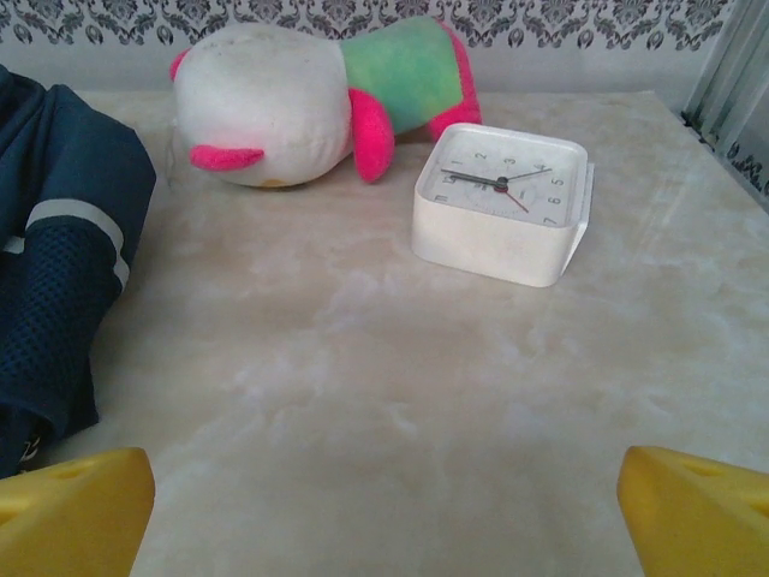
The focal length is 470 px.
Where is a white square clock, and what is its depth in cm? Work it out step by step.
Pixel: (502, 202)
Edge pixels: (415, 186), (588, 221)
Span in pixels = √((588 − 415)² + (221 − 186)²) = 177 px
Physical span ≈ 8.7 cm
Depth = focal length × physical span / span in pixels = 470 × 8.7 / 177 = 23.1 cm
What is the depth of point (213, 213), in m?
0.29
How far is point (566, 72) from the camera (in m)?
0.42
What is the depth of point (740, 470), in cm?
7.9
